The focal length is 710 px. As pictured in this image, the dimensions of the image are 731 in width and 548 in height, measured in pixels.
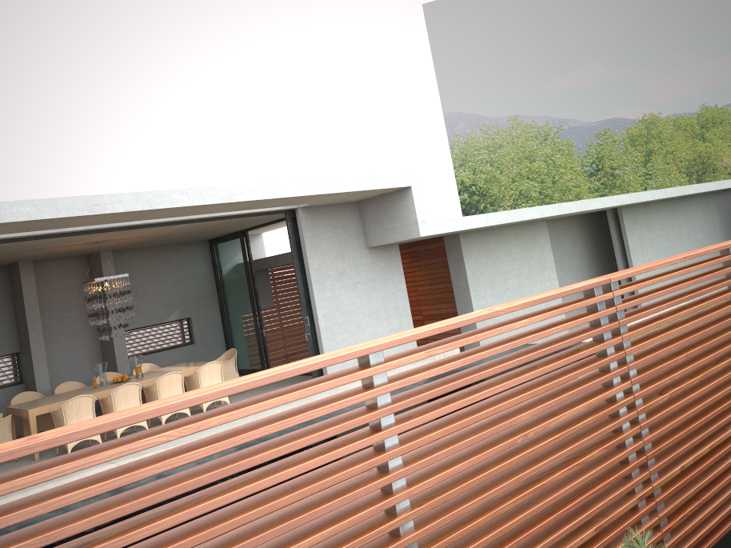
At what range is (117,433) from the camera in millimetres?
11025

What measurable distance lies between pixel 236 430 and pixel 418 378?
851 millimetres

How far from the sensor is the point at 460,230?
13270 millimetres

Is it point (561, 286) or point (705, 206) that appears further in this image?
point (705, 206)

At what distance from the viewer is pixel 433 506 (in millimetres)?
3037

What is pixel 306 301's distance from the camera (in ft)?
42.4

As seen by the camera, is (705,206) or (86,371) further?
(705,206)

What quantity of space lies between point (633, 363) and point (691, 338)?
2.52 ft

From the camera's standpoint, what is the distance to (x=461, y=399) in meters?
3.24

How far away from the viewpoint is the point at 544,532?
11.8ft

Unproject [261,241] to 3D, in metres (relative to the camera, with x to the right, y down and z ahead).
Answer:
(-2.62, -0.83, 17.87)

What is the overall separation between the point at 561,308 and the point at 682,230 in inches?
814

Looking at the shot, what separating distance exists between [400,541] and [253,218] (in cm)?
1095

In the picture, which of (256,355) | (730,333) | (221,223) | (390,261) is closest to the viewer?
(730,333)

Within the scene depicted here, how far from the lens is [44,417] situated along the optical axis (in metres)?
12.4

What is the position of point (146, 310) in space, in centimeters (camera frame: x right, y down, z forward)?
(-485, 81, 1573)

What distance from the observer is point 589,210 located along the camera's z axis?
1742 centimetres

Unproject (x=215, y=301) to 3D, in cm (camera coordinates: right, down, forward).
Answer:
(-356, 64, 1687)

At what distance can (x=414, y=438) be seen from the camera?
10.1 feet

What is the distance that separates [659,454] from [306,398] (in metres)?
8.26

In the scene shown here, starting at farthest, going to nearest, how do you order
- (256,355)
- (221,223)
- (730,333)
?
(256,355), (221,223), (730,333)

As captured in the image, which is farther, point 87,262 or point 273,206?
point 87,262

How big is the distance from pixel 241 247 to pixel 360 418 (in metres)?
13.4
